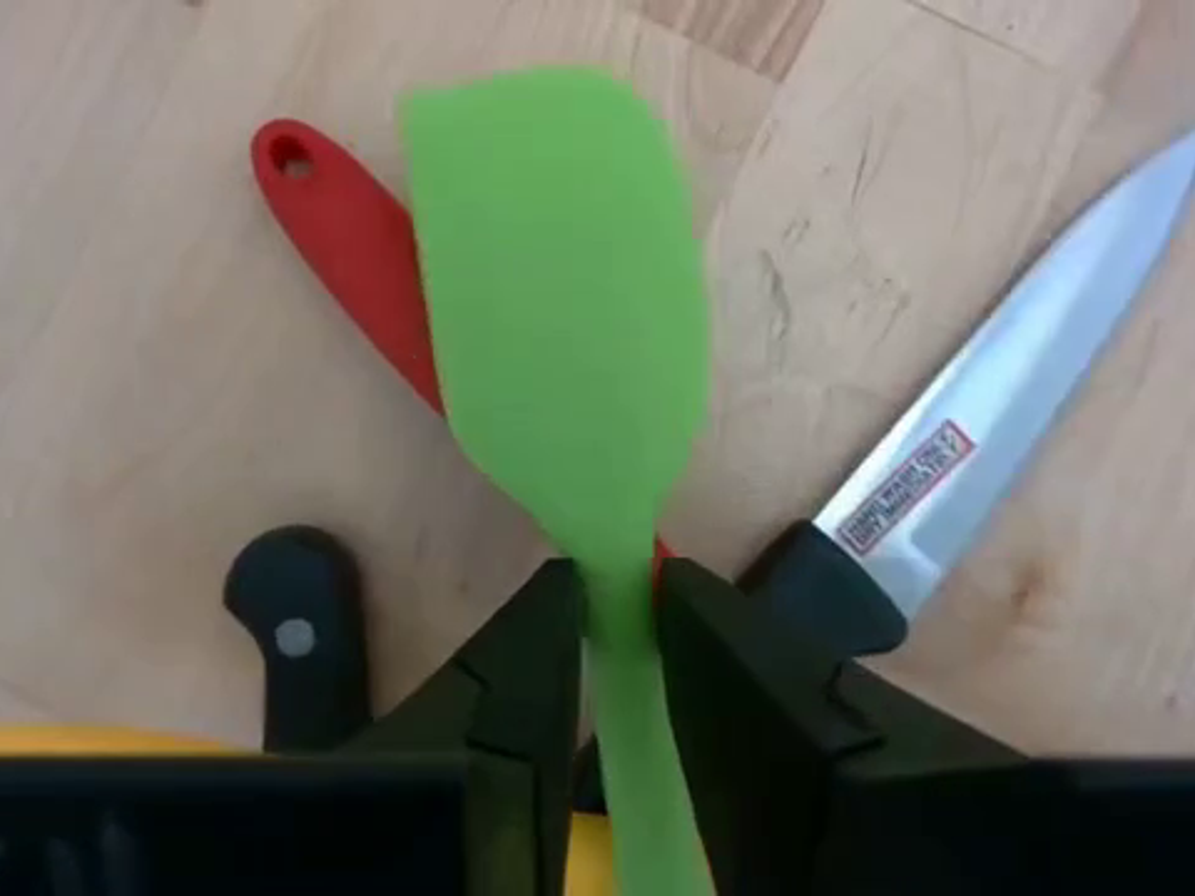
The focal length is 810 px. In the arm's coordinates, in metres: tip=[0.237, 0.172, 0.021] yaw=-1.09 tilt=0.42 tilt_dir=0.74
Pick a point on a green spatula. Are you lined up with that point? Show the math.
Green spatula: pixel (571, 374)
Spot straight below the gripper: (613, 591)
Gap right in the picture ≈ -0.005 m
Gap up in the picture ≈ 0.029 m
Picture right, in the arm's axes = (cos(yaw), sin(yaw)) = (cos(-1.09), sin(-1.09)) = (0.462, -0.887)
Picture up, in the arm's axes = (-sin(yaw), cos(yaw)) = (0.887, 0.462)
Move = gap right × picture right + gap up × picture up = -0.005 × (0.462, -0.887) + 0.029 × (0.887, 0.462) = (0.023, 0.018) m
Goal = tip + move = (0.237, 0.172) + (0.023, 0.018) = (0.260, 0.190) m
Distance to move = √(0.023² + 0.018²) = 0.029 m
Lined up (within 0.02 m)? 0.029 ≥ 0.02, so no
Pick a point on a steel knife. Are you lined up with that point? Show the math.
Steel knife: pixel (982, 411)
Spot straight below the gripper: (613, 591)
Gap right in the picture ≈ 0.058 m
Gap up in the picture ≈ 0.026 m
Picture right, in the arm's axes = (cos(yaw), sin(yaw)) = (cos(-1.09), sin(-1.09)) = (0.462, -0.887)
Picture up, in the arm's axes = (-sin(yaw), cos(yaw)) = (0.887, 0.462)
Move = gap right × picture right + gap up × picture up = 0.058 × (0.462, -0.887) + 0.026 × (0.887, 0.462) = (0.050, -0.039) m
Goal = tip + move = (0.237, 0.172) + (0.050, -0.039) = (0.287, 0.133) m
Distance to move = √(0.050² + (-0.039)²) = 0.063 m
Lined up (within 0.02 m)? 0.063 ≥ 0.02, so no
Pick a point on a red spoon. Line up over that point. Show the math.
Red spoon: pixel (347, 235)
Spot straight below the gripper: (613, 591)
Gap right in the picture ≈ -0.043 m
Gap up in the picture ≈ 0.054 m
Picture right, in the arm's axes = (cos(yaw), sin(yaw)) = (cos(-1.09), sin(-1.09)) = (0.462, -0.887)
Picture up, in the arm's axes = (-sin(yaw), cos(yaw)) = (0.887, 0.462)
Move = gap right × picture right + gap up × picture up = -0.043 × (0.462, -0.887) + 0.054 × (0.887, 0.462) = (0.028, 0.063) m
Goal = tip + move = (0.237, 0.172) + (0.028, 0.063) = (0.265, 0.235) m
Distance to move = √(0.028² + 0.063²) = 0.069 m
Lined up already (within 0.02 m)? 0.069 ≥ 0.02, so no
